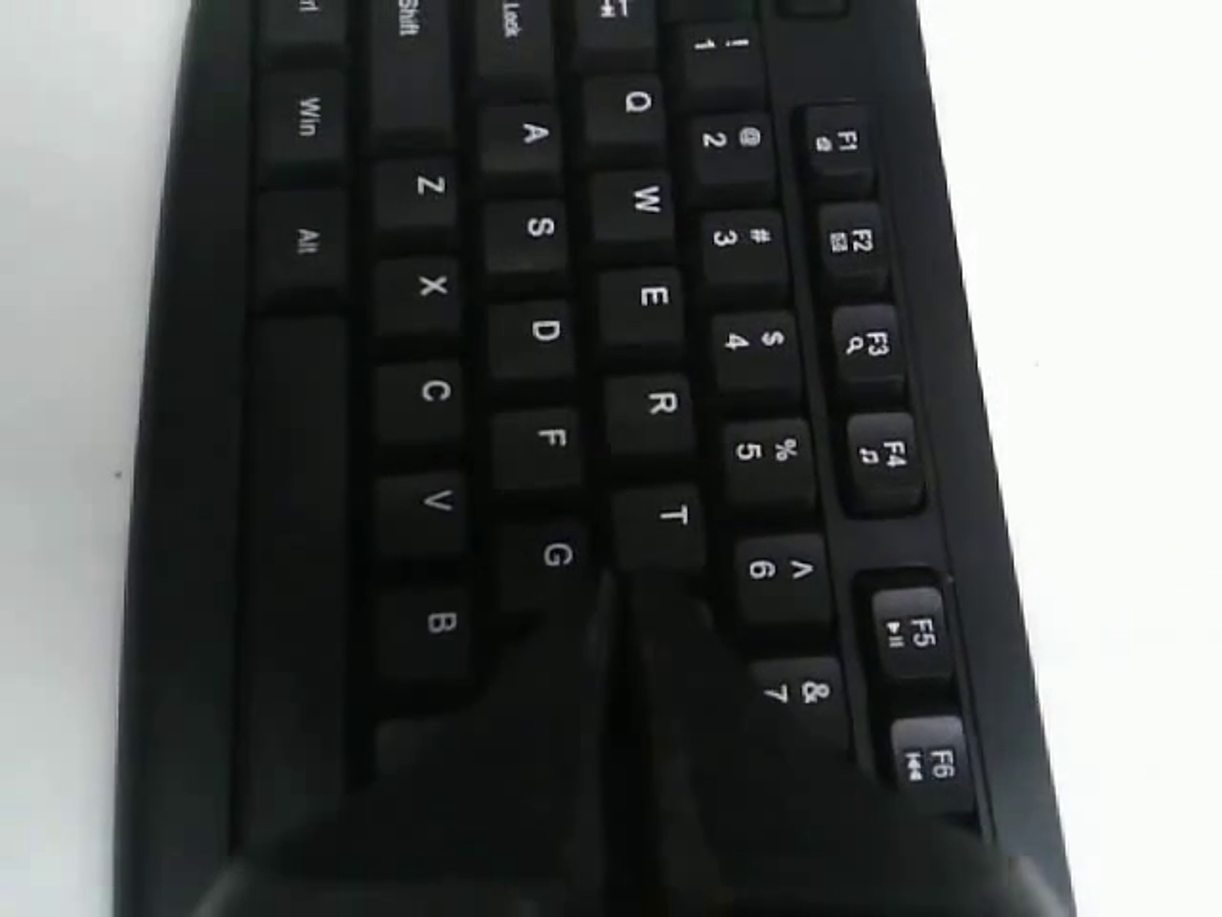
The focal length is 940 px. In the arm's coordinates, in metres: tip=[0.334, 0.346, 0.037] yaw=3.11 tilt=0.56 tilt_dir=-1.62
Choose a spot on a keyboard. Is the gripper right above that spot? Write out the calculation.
Keyboard: pixel (545, 295)
Spot straight below the gripper: (614, 672)
Error right in the picture ≈ -0.012 m
Error up in the picture ≈ 0.062 m
Picture right, in the arm's axes = (cos(yaw), sin(yaw)) = (cos(3.11), sin(3.11)) = (-1.000, 0.032)
Picture up, in the arm's axes = (-sin(yaw), cos(yaw)) = (-0.032, -1.000)
Move = error right * picture right + error up * picture up = -0.012 * (-1.000, 0.032) + 0.062 * (-0.032, -1.000) = (0.010, -0.062) m
Target = tip + move = (0.334, 0.346) + (0.010, -0.062) = (0.344, 0.284) m
Length of the move = sqrt(0.010^2 + (-0.062)^2) = 0.063 m
Lined up (within 0.02 m)? 0.063 >= 0.02, so no
